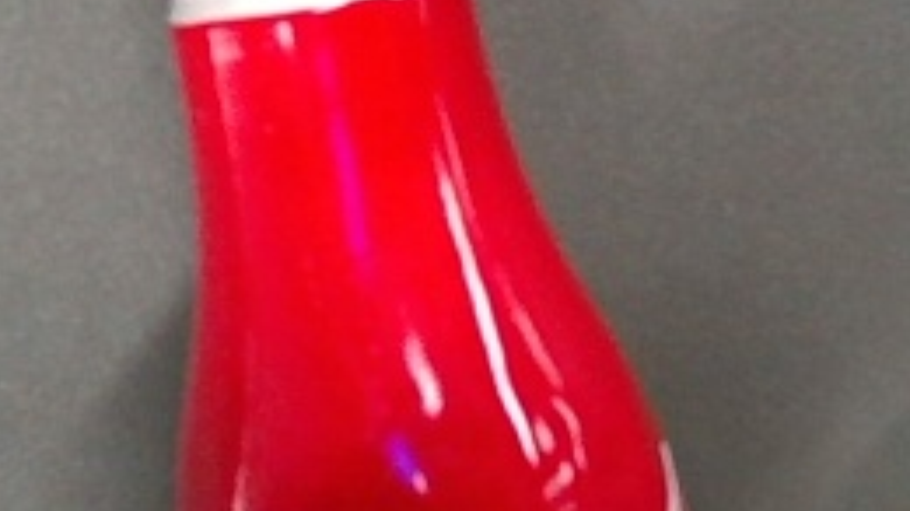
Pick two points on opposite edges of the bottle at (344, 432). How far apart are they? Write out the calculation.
True size ≈ 4.4 cm
Edges: (179, 459), (635, 387)
Apparent size = √((635 − 179)² + (459 − 387)²) = 462 px
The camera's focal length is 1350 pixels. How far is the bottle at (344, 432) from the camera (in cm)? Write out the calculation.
Distance from the camera = focal length × true size / apparent size = 1350 × 4.4 / 462 = 12.9 cm
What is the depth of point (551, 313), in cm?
12.5
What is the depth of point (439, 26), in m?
0.121
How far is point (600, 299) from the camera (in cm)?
15.7
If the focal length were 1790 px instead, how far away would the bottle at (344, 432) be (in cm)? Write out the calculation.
Distance from the camera = focal length × true size / apparent size = 1790 × 4.4 / 462 = 17.0 cm
